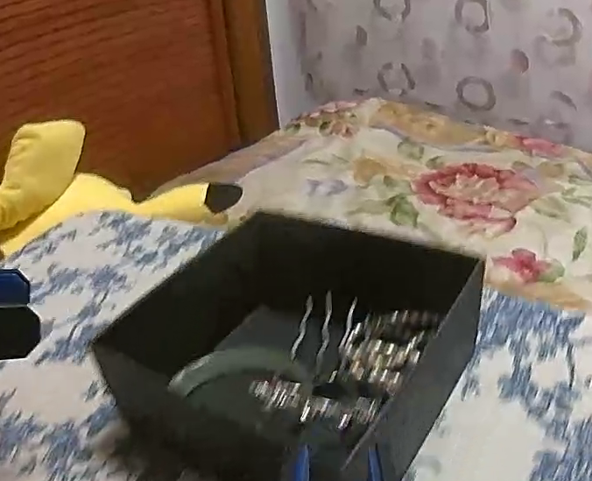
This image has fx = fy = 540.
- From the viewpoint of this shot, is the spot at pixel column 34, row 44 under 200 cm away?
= Yes
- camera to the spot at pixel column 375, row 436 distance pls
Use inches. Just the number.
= 6.2
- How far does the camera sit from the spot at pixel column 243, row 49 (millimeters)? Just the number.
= 1455
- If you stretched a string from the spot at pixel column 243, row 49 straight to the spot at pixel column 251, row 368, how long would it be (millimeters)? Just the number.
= 1343
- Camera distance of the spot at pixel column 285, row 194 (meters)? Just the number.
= 1.058
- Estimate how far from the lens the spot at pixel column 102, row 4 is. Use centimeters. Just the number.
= 100.0
